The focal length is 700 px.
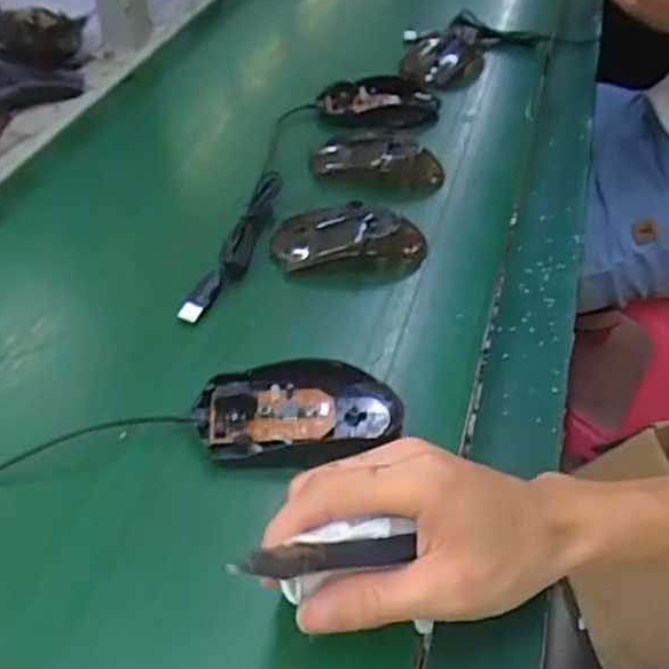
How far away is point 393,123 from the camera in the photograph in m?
0.614

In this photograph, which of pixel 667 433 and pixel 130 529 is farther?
pixel 667 433

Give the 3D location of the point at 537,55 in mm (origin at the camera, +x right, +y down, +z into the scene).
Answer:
(220, -301, 760)

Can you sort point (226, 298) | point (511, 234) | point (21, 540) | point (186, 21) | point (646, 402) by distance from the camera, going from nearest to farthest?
point (21, 540) < point (226, 298) < point (511, 234) < point (186, 21) < point (646, 402)

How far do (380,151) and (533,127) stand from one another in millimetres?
176

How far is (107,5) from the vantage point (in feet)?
2.384

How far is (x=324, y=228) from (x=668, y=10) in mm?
634

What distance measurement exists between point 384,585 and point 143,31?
66.9 cm

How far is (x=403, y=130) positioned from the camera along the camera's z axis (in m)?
0.606

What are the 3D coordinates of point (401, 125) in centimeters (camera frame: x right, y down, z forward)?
(5.8, -18.2, 61.2)

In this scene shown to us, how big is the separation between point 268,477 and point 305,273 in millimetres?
167

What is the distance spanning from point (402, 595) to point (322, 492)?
51 mm

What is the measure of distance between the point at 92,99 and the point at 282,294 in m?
0.329

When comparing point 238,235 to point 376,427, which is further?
point 238,235

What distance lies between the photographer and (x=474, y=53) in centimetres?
70.5

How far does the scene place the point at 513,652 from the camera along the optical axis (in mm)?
316

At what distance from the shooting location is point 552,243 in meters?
0.525

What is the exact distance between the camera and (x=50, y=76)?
0.650m

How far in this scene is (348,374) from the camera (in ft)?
1.366

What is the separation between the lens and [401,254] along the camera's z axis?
0.495m

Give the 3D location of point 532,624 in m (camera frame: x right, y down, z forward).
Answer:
(0.091, 0.133, 0.321)

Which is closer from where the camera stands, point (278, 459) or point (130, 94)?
point (278, 459)

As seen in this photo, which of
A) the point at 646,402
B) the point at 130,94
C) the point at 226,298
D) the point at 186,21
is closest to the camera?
the point at 226,298
